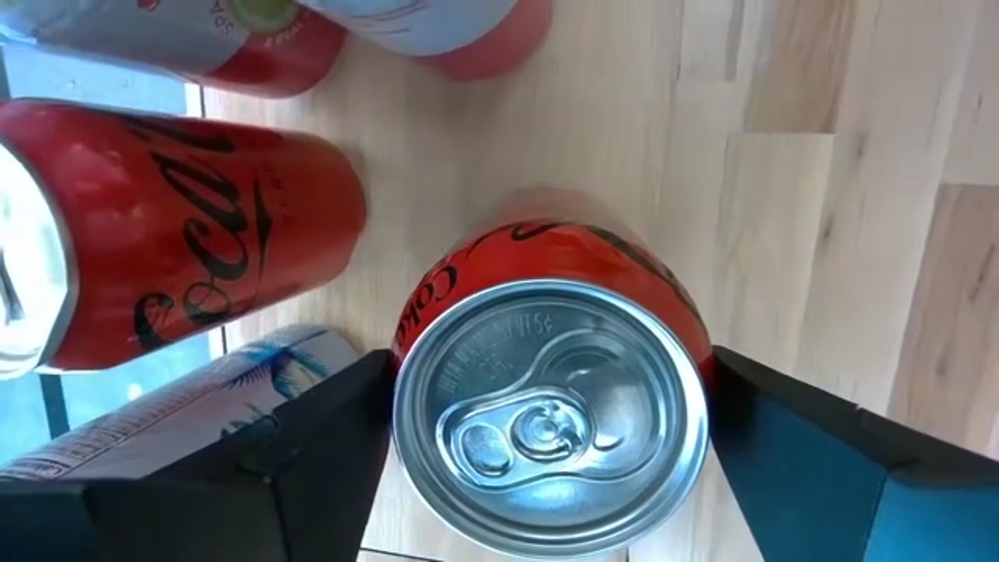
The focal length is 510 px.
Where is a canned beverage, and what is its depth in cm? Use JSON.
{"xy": [553, 345], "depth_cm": 8.3}
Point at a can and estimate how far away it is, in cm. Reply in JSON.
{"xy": [255, 47], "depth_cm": 15.0}
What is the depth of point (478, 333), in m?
0.084
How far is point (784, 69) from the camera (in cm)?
21.4
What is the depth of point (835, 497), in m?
0.067
